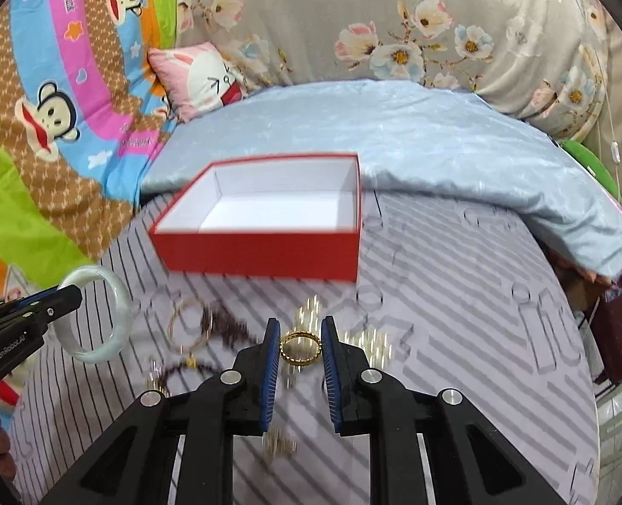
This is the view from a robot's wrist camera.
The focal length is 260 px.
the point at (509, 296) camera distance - 220 mm
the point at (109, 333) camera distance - 227 mm
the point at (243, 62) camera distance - 911 mm
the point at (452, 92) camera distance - 822 mm
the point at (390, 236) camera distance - 306 mm
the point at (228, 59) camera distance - 899 mm
